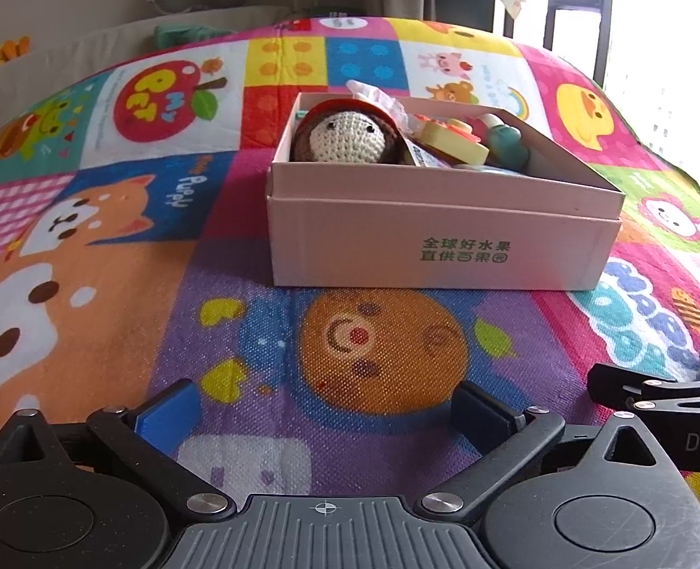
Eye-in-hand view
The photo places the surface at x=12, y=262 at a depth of 0.226 meters.
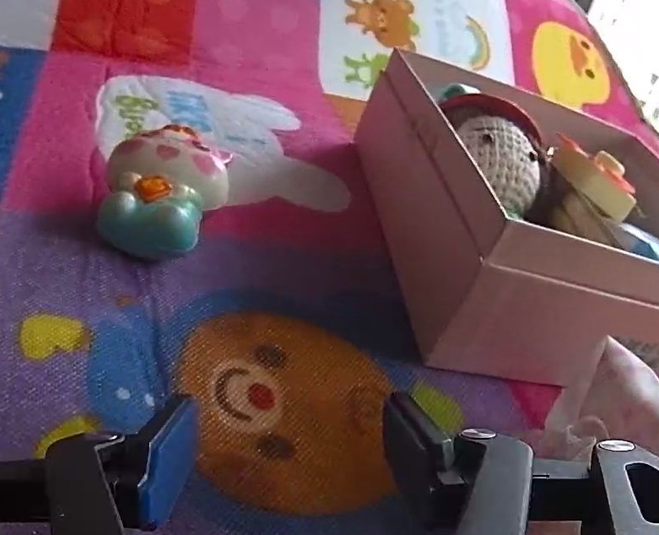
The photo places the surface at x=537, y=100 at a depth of 0.389 meters.
